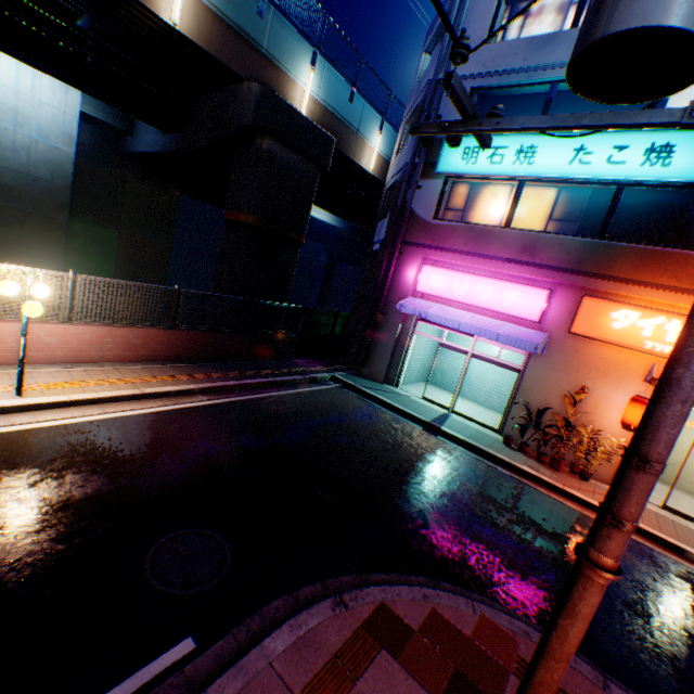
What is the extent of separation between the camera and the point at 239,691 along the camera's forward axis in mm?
3137

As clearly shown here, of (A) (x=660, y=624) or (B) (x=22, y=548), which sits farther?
(A) (x=660, y=624)

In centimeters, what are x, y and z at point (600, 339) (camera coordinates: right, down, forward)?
(742, -21, 1016)

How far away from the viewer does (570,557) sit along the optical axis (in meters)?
6.70

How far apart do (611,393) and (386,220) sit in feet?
33.7

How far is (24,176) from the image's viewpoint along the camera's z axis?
581 inches

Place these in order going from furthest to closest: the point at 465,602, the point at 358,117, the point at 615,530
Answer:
the point at 358,117
the point at 465,602
the point at 615,530

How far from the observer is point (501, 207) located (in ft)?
40.4

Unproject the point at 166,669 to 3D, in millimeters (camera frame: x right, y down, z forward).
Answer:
(-1732, 3094, 3328)

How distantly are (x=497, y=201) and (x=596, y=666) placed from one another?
40.8ft

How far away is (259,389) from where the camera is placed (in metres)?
10.8

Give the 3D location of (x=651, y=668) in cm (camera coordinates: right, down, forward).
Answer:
(418, 442, 477)

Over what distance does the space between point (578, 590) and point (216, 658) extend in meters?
3.46

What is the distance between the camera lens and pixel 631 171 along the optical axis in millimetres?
9625

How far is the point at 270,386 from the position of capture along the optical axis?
11.3 meters

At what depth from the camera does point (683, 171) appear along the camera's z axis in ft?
29.5

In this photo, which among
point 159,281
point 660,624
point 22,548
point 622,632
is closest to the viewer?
point 22,548

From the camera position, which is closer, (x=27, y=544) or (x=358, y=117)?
(x=27, y=544)

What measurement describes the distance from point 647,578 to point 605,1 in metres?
9.08

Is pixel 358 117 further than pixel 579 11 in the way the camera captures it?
Yes

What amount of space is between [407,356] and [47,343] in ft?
37.2

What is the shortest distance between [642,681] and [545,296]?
9140 millimetres

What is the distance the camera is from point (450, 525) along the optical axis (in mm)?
6699
